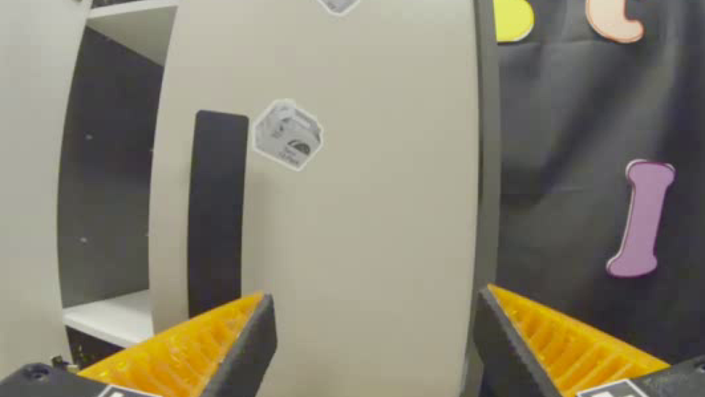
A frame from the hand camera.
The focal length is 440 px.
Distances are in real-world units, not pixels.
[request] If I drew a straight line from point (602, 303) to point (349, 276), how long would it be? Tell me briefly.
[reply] The distance of point (602, 303) from point (349, 276) is about 0.769 metres.
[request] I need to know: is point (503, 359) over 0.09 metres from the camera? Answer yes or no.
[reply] yes
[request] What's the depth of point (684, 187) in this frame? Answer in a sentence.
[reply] The estimated depth of point (684, 187) from the camera is 0.750 metres.
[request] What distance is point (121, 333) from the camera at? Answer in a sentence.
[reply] The distance from the camera to point (121, 333) comes out to 0.466 metres.
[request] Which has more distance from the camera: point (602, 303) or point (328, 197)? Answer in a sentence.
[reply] Seen from the camera, of point (328, 197) and point (602, 303) the further one is point (602, 303).
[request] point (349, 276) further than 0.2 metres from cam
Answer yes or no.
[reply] yes
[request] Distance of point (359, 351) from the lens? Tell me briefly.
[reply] The depth of point (359, 351) is 0.347 metres.
